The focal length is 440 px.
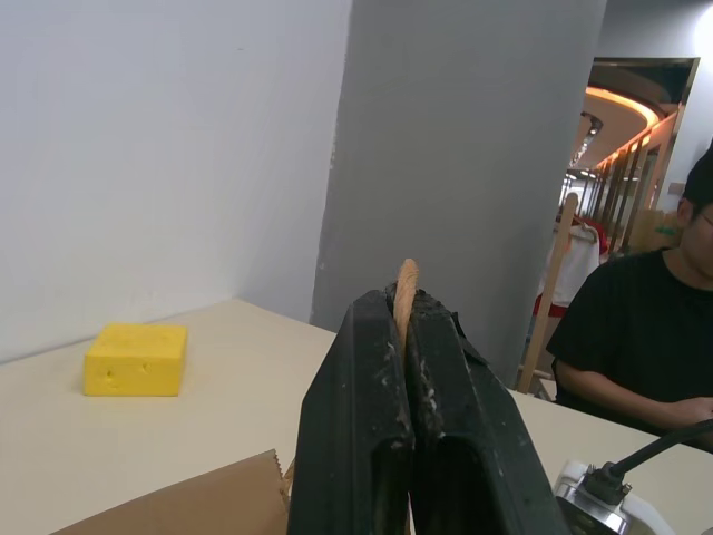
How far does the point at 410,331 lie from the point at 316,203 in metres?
0.935

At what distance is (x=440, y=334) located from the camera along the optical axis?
72 millimetres

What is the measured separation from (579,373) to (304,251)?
0.638 meters

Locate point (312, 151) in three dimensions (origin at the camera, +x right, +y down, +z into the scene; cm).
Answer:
(-9.3, -24.8, 91.9)

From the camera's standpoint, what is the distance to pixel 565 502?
0.768 ft

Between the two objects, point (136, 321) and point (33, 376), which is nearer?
point (33, 376)

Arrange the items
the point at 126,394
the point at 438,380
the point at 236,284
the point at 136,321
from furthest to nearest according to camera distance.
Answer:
the point at 236,284 → the point at 136,321 → the point at 126,394 → the point at 438,380

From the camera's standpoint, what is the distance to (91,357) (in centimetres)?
45.0

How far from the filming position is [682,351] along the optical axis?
852mm

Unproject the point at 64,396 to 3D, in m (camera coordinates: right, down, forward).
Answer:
(-0.306, 0.132, 0.455)

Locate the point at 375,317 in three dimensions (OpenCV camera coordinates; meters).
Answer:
(0.003, 0.008, 0.076)

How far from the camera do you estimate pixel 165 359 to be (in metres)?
0.471

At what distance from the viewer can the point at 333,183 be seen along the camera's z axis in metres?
1.003

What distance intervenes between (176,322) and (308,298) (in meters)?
0.418

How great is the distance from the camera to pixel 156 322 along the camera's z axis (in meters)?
0.670

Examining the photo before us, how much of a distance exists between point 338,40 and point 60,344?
2.453ft

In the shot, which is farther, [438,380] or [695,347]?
[695,347]

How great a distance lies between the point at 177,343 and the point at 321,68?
62.7 centimetres

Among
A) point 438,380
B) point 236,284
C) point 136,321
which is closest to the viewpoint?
point 438,380

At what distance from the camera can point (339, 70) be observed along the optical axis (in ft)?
3.061

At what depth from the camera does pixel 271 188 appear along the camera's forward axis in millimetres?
834

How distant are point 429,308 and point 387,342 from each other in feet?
0.044

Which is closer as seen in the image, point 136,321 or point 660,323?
point 136,321
